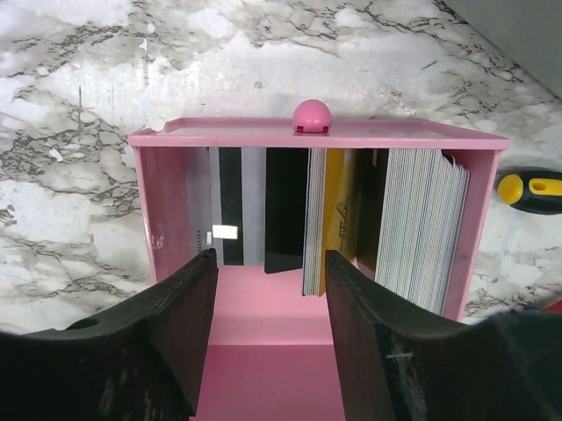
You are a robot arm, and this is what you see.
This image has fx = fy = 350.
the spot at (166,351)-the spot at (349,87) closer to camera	The spot at (166,351).
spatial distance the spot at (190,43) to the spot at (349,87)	9.2cm.
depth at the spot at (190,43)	18.8cm.
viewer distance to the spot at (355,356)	8.6cm.
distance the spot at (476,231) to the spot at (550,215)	12.3cm.
